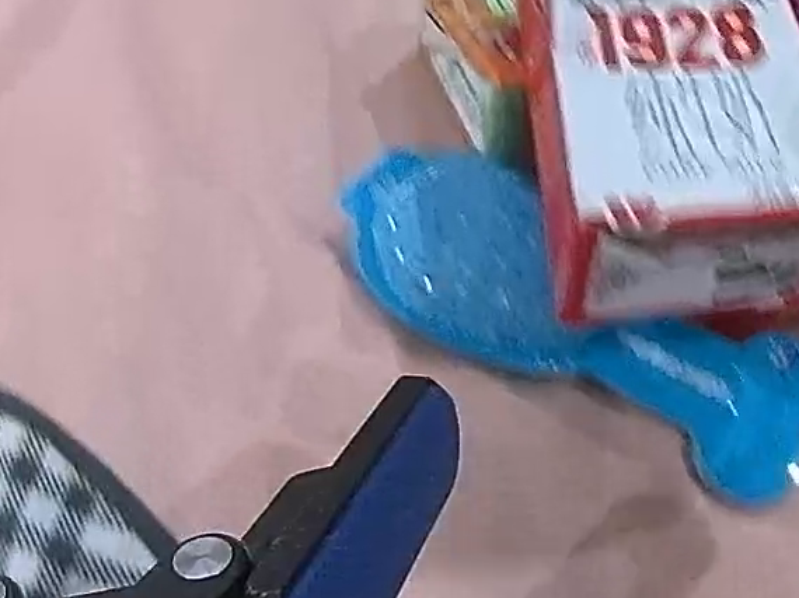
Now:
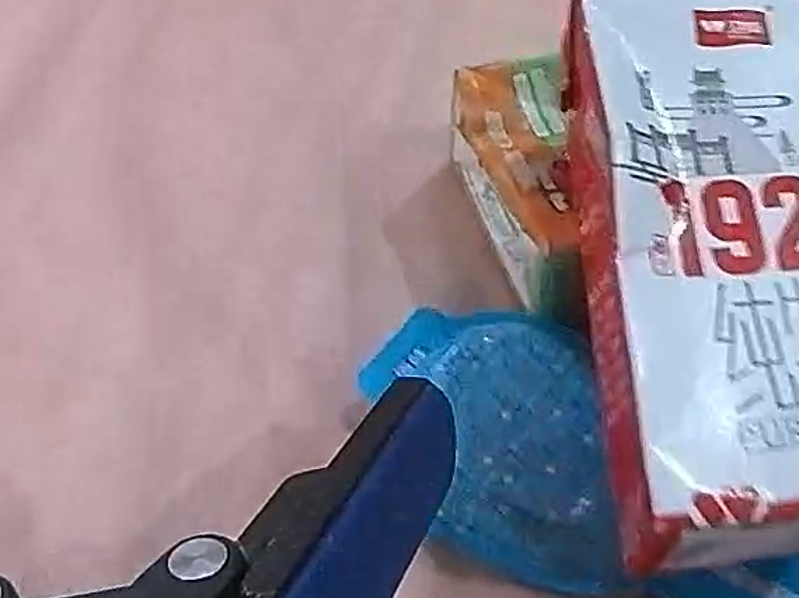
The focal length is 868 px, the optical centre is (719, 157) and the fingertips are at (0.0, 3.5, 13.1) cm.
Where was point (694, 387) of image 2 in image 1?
[610, 138]
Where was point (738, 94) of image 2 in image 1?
out of view
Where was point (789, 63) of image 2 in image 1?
out of view
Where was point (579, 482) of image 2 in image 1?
[523, 271]
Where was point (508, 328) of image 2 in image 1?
[467, 163]
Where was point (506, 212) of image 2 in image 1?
[465, 67]
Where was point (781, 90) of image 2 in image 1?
out of view
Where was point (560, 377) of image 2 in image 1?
[508, 192]
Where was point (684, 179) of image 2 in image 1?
[606, 7]
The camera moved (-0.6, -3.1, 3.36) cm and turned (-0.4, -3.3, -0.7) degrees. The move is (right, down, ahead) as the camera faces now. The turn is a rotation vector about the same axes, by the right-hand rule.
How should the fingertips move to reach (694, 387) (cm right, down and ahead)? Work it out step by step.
Same point in image 1: (610, 138)
Lens distortion: small
Corrected for the turn = (610, 138) rotated by (0.4, 3.3, 0.7) degrees = (661, 131)
Disparity in y = 131 − 387 = -256 px
Pixels from centre = 131 − 157 = -26 px
Depth = (focal length × move down − pixels from centre × move ahead) ÷ disparity = (868 × (-3.1) − (-26) × 3.36) ÷ (-256) = (-2690.8 − (-87.36)) ÷ (-256) = -2603.44 ÷ (-256) = 10.2 cm
Right of the camera = (x − centre x) × depth ÷ focal length = (694 − 719) × 10.2 ÷ 868 = -0.3 cm
Down from the camera = (y − centre y) × depth ÷ focal length = (387 − 157) × 10.2 ÷ 868 = 2.7 cm
Offset = (right, down, depth) − fingertips = (-0.3, 2.7, 10.2) − (0.0, 3.5, 13.1) = (-0.3, -0.8, -2.9) cm
Would closing now pinch that exact spot? maybe
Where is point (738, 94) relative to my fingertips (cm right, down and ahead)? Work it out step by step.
Same point in image 1: out of view, so can't triangulate
Depth by eye ≈ 12.7 cm
Right of the camera = (x − centre x) × depth ÷ focal length = (738 − 719) × 12.7 ÷ 868 = 0.3 cm
Down from the camera = (y − centre y) × depth ÷ focal length = (94 − 157) × 12.7 ÷ 868 = -0.9 cm
Offset = (right, down, depth) − fingertips = (0.3, -0.9, 12.7) − (0.0, 3.5, 13.1) = (0.3, -4.4, -0.4) cm
Would closing now pinch that exact spot? no
